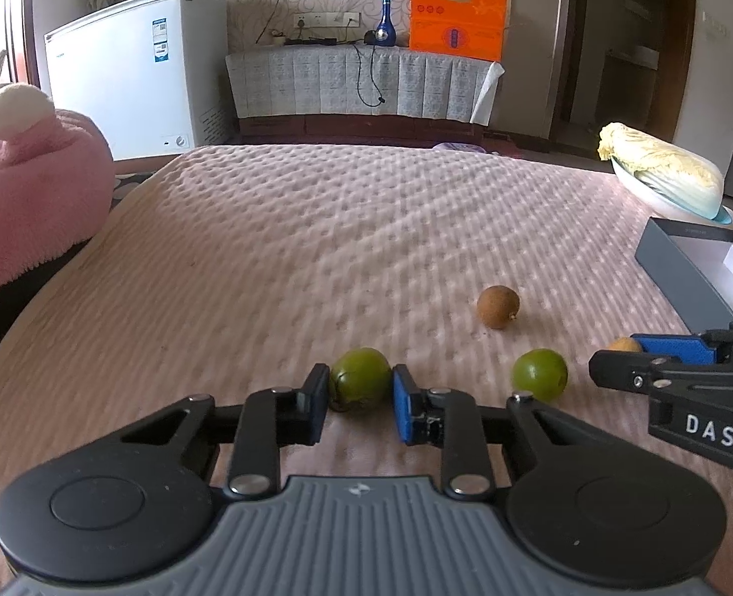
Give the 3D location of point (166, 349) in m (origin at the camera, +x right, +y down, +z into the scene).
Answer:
(-0.109, 0.029, 0.181)

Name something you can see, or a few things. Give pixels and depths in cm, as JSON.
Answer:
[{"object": "pink bed", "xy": [312, 232], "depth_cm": 27.1}, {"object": "green fruit", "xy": [360, 380], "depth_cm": 14.8}]

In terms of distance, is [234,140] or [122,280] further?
[234,140]

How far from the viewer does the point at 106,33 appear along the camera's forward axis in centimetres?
98.7

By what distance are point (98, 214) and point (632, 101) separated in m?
3.358

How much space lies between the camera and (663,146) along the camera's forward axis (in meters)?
0.340

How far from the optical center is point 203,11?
116.9 centimetres

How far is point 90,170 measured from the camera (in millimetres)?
221

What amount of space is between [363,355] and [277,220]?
0.553 ft

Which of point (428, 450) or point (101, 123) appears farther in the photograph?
point (101, 123)

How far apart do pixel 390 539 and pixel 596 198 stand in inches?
17.02

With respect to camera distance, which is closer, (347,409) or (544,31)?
(347,409)

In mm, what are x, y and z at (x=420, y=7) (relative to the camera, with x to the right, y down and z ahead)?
(228, -1190, 1179)

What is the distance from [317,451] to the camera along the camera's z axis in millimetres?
148

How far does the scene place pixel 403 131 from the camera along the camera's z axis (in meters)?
1.548

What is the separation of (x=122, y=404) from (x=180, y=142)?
159.5 cm

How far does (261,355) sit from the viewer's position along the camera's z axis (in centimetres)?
18.5

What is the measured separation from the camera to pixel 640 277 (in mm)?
252
